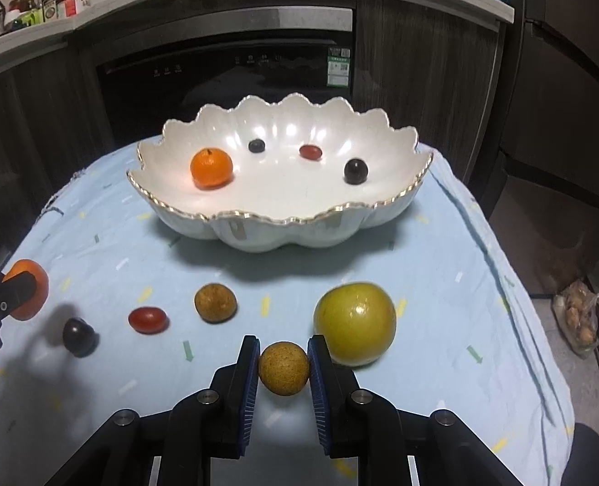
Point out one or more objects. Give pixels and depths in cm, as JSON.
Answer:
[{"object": "white bowl", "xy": [279, 227], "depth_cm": 16.3}, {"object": "red grape", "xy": [148, 319], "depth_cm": 16.3}, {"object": "small brown fruit", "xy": [283, 367], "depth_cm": 9.7}, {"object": "dark grape", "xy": [79, 336], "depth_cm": 14.4}, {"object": "green apple", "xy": [355, 324], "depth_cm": 13.5}]

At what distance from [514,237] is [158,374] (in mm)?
790

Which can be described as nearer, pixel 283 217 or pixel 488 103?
pixel 283 217

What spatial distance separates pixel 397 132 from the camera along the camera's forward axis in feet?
0.93

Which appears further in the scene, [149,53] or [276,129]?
[149,53]

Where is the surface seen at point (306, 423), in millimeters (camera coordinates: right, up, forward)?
(5, -97, 130)

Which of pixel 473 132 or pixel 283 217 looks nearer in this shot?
pixel 283 217

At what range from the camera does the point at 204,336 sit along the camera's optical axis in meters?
0.17

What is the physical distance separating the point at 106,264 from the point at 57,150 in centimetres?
47.9

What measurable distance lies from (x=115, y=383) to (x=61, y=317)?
91mm

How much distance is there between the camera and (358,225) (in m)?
0.18

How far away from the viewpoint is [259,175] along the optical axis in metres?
0.31

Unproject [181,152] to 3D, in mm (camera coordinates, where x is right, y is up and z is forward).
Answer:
(-134, 107, 293)

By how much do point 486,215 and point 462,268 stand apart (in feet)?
1.56

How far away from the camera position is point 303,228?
0.553 ft

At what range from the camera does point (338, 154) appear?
0.33 metres

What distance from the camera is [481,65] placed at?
42.0cm

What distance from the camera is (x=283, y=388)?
0.318 feet
